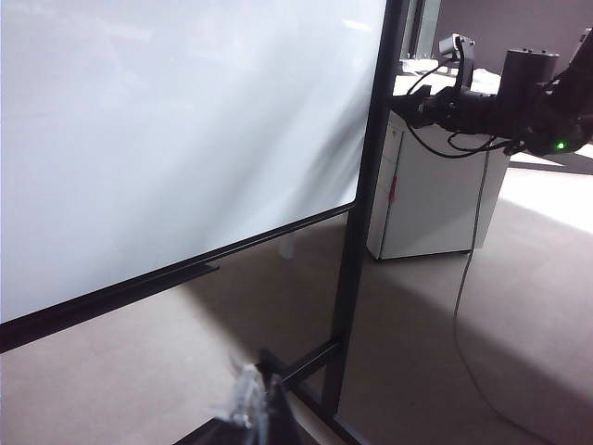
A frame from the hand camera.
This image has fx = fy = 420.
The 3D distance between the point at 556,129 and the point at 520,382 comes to 47 inches.
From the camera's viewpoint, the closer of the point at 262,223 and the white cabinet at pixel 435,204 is the point at 262,223.
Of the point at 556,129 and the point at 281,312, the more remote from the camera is the point at 281,312.
